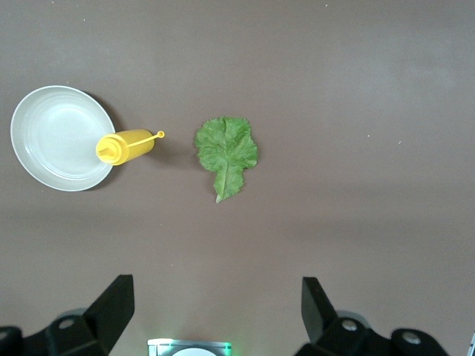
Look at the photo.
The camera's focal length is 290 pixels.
For a narrow frame that holds only half the photo, right or left, which half should go in so the yellow squeeze bottle seen at column 119, row 147 is included?
a) right
b) left
-> b
If the hand sits mid-frame, which side of it, right or left, has more room to spare because of the yellow squeeze bottle seen at column 119, row 147?
a) left
b) right
-> b
